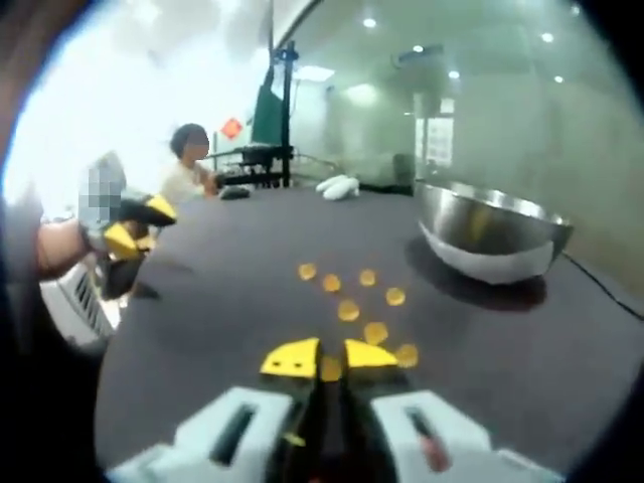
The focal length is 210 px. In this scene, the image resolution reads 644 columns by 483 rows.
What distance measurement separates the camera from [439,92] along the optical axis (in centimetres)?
46.9

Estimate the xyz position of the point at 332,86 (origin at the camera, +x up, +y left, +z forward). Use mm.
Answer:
(885, -13, 948)

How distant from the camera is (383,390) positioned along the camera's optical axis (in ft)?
0.199

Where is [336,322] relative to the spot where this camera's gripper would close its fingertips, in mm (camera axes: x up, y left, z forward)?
(-2, 7, 18)

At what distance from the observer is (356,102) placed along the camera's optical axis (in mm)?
828

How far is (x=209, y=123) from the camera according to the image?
9.579 ft

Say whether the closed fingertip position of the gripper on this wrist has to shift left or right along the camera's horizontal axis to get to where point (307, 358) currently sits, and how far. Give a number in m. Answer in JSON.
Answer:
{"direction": "left", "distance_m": 0.022}

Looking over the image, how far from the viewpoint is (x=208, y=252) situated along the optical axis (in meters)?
0.246

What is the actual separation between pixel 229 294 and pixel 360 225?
0.795 ft

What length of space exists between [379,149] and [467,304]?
2.580 ft

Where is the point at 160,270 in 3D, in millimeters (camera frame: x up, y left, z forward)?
(-33, 208, 196)

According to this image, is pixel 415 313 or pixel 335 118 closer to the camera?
pixel 415 313

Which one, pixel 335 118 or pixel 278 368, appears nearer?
pixel 278 368

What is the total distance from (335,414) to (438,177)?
0.690m

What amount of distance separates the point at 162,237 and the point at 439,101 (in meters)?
0.798

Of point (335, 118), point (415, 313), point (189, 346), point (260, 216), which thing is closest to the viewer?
point (189, 346)

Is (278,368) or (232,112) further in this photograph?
(232,112)

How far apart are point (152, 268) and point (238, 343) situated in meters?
0.187

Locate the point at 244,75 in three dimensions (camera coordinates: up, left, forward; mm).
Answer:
(2873, 1480, 2544)

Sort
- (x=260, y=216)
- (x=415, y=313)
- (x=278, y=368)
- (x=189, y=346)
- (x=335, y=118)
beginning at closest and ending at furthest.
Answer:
(x=278, y=368)
(x=189, y=346)
(x=415, y=313)
(x=260, y=216)
(x=335, y=118)

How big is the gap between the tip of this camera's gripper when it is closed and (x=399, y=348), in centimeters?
3.7

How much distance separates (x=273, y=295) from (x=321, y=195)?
470 mm

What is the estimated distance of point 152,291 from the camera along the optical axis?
0.515 feet

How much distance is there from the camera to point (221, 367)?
0.100 metres

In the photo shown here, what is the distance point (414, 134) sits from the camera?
0.624 m

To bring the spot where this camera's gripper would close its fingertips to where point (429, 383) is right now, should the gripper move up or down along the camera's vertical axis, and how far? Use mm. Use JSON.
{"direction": "down", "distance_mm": 26}

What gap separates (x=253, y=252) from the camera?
0.250 meters
